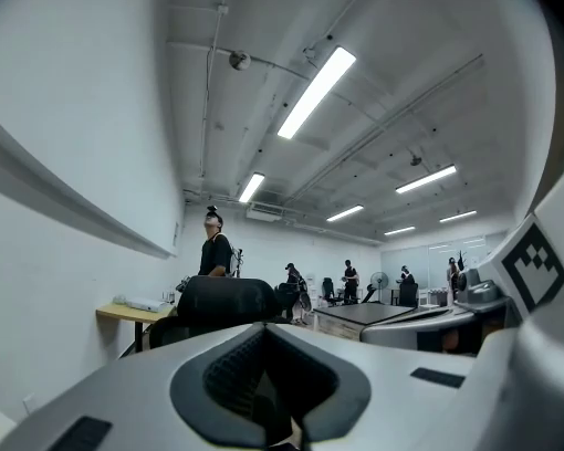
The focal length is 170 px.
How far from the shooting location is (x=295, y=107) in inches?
62.84

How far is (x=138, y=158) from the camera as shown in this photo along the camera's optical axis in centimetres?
118.0

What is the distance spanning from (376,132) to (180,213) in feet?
14.27

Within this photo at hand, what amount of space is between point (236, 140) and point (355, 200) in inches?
158.14

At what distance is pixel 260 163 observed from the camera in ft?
10.95

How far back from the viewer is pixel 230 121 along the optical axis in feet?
7.36

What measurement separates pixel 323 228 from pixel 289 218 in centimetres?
123.2

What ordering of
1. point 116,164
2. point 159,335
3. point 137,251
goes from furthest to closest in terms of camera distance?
point 137,251 > point 116,164 > point 159,335

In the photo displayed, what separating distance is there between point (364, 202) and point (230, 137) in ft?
14.67

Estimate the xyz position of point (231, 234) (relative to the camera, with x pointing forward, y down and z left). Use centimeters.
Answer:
(451.4, 25.2, 140.6)

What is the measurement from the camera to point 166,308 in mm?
1252

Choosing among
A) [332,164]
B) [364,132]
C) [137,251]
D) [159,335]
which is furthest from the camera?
[332,164]

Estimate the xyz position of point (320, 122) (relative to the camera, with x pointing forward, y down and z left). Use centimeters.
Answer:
(241.7, -160.9, -61.7)

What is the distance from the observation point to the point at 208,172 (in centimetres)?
332.7

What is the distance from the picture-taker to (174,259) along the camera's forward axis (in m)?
3.52

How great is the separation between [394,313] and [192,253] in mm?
4323

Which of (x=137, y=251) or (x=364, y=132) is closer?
(x=137, y=251)

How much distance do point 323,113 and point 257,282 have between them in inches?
102.94

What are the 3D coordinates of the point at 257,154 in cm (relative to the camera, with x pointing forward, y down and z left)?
(308.9, -138.2, 45.3)

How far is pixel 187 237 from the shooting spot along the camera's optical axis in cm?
396.0

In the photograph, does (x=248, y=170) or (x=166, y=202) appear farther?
(x=248, y=170)

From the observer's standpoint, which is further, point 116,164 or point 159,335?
point 116,164

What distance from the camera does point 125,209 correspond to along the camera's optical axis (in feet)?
3.53
